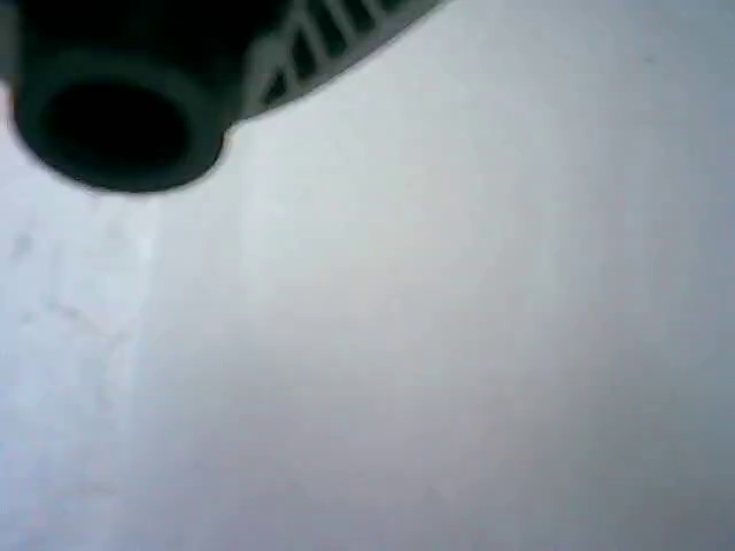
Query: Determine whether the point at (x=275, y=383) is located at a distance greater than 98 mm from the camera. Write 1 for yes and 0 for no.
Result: 1
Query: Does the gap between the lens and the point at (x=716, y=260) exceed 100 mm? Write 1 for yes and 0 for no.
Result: 1
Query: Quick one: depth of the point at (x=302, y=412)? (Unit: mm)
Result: 218
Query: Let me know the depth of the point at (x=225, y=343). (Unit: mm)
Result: 213
